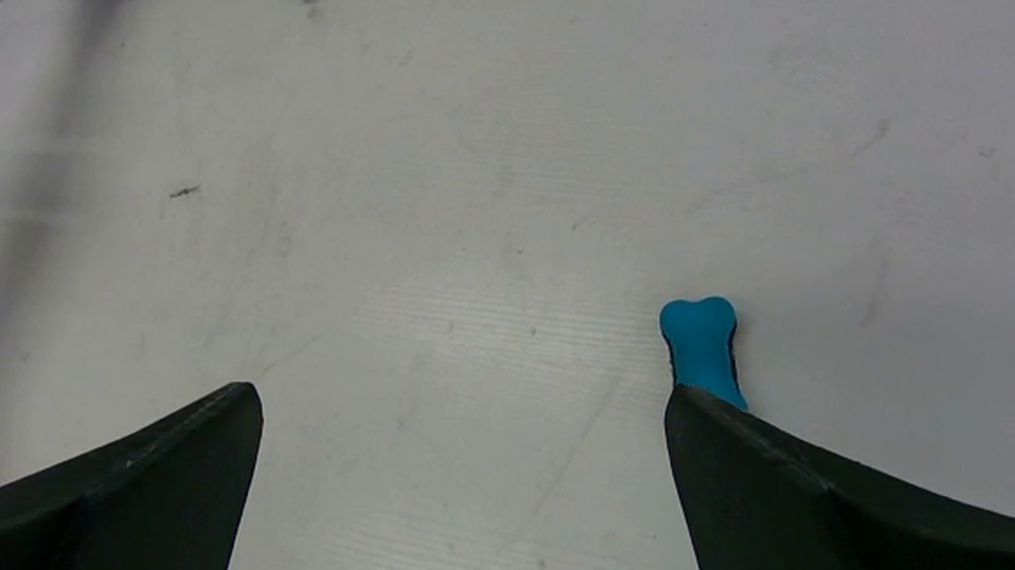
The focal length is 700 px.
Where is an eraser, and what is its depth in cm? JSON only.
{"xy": [699, 342], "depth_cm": 36.2}
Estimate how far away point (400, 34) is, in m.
0.495
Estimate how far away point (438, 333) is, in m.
0.435
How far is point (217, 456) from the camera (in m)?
0.124
